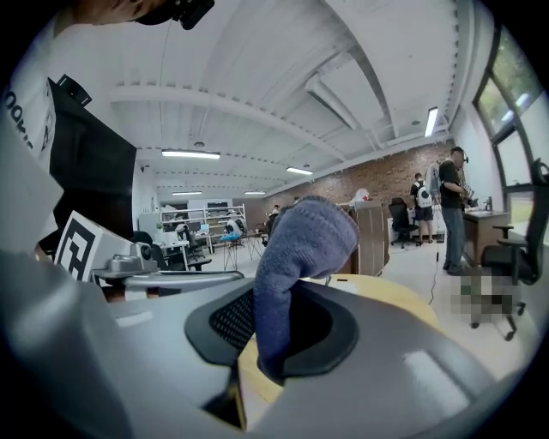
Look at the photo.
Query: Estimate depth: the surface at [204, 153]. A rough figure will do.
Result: 2.2 metres.
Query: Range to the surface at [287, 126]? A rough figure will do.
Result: 2.3 metres.
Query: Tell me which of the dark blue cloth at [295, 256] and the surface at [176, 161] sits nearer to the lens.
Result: The dark blue cloth at [295, 256].
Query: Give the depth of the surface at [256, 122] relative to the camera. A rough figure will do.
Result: 2.2 metres.
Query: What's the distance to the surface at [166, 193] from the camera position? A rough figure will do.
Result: 4.3 metres.
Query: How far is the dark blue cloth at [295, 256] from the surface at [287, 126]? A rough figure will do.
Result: 2.8 metres.
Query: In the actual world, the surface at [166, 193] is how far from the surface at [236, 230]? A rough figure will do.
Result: 4.1 metres.
